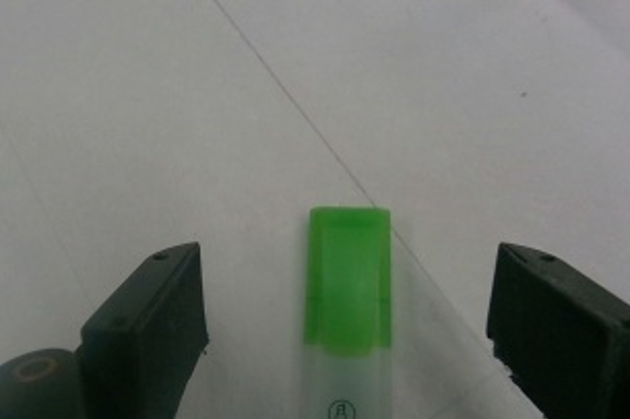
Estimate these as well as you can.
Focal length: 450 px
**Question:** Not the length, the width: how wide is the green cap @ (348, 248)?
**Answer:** 2.2cm

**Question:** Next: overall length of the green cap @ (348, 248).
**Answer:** 4.0cm

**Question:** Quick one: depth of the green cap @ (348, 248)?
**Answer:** 12.5cm

